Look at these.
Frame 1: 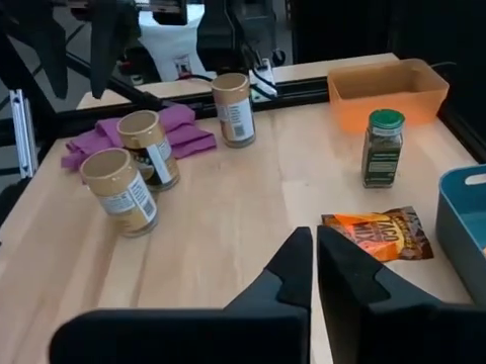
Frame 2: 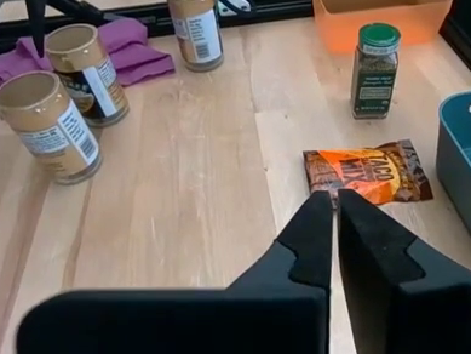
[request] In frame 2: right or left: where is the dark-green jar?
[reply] right
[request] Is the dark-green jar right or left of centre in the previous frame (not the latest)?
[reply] right
